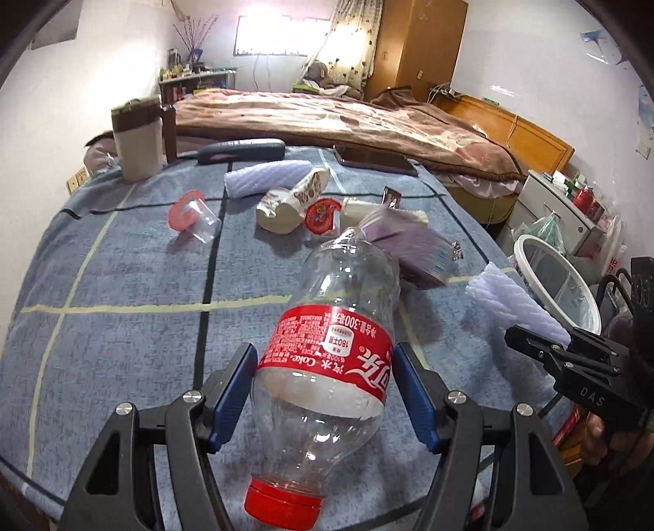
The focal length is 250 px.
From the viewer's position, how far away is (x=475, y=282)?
0.185m

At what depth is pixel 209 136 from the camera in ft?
1.844

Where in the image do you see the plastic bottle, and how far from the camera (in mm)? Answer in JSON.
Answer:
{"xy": [331, 360], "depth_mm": 91}

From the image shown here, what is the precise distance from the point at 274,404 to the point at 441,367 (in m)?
0.131

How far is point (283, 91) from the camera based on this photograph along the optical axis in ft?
6.735

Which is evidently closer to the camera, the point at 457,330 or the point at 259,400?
the point at 259,400

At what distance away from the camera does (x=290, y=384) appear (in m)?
0.087

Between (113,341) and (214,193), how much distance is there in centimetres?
21.5

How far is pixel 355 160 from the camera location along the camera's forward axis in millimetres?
399

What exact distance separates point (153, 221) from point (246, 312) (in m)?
0.174

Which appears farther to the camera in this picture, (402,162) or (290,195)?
(402,162)

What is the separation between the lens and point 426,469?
0.106 m

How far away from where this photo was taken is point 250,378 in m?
0.102

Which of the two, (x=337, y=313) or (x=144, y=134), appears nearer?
(x=337, y=313)

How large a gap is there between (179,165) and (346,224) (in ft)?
1.005

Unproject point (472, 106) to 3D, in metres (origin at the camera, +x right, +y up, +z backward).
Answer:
(1.126, 1.343, -1.309)

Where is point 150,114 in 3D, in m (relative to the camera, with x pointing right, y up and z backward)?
(-0.244, 0.239, -0.232)

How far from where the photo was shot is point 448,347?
17.7 cm
